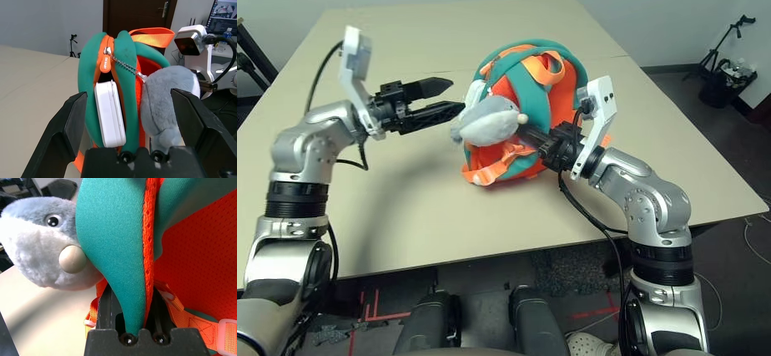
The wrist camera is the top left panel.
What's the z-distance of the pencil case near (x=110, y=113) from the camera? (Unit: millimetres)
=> 185 millimetres
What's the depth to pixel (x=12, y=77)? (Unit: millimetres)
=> 542 millimetres
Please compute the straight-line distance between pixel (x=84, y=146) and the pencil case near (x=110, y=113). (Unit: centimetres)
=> 18.6 centimetres
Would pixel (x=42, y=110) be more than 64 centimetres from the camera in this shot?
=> no
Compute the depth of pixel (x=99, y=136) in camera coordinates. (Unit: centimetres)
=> 19.9 centimetres
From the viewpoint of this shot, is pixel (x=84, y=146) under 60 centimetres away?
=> yes
